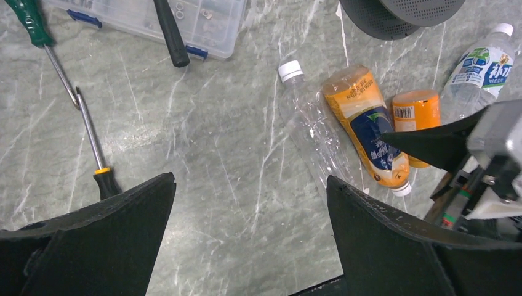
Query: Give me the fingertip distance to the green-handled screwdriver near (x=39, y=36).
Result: The gap is 30.0 centimeters.
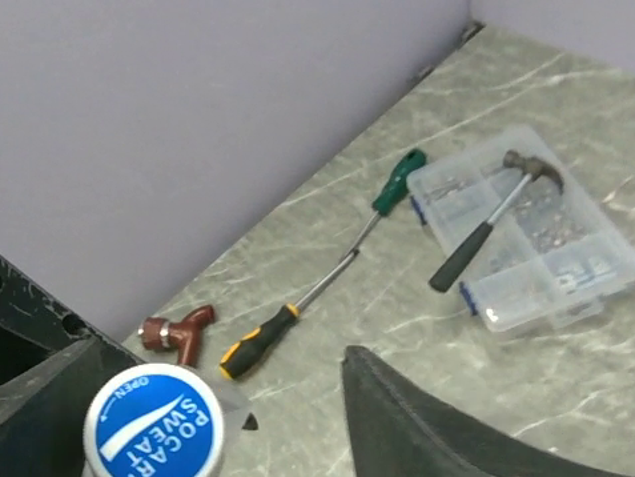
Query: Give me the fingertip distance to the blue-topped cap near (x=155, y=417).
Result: The gap is 3.5 centimeters.
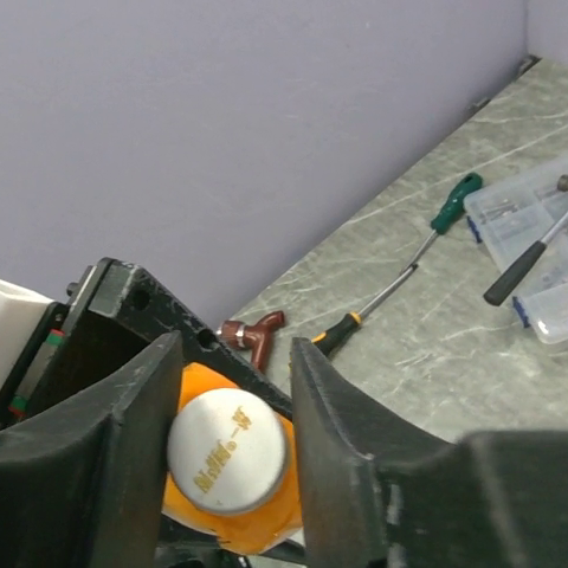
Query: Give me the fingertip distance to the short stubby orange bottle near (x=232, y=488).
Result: The gap is 4.0 centimeters.
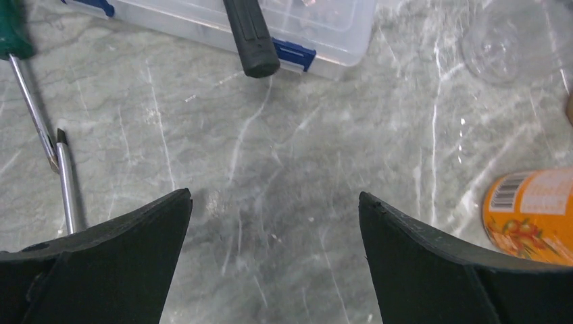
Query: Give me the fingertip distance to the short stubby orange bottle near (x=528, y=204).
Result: The gap is 15.7 centimeters.
